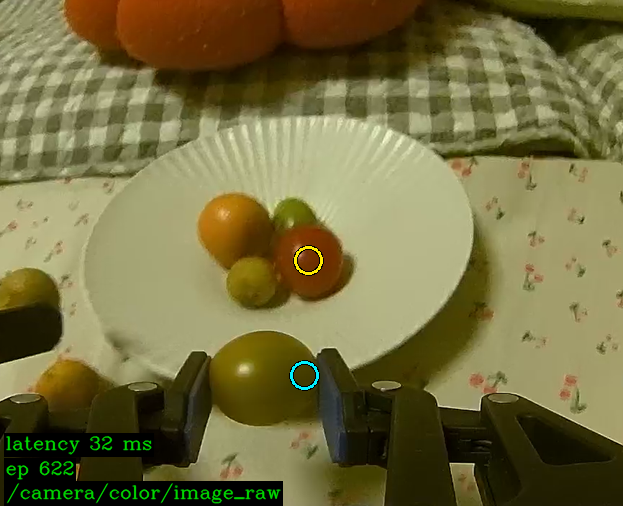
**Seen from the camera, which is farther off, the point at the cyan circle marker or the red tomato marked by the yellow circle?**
the red tomato marked by the yellow circle

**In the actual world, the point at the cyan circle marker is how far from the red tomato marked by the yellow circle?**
147 mm

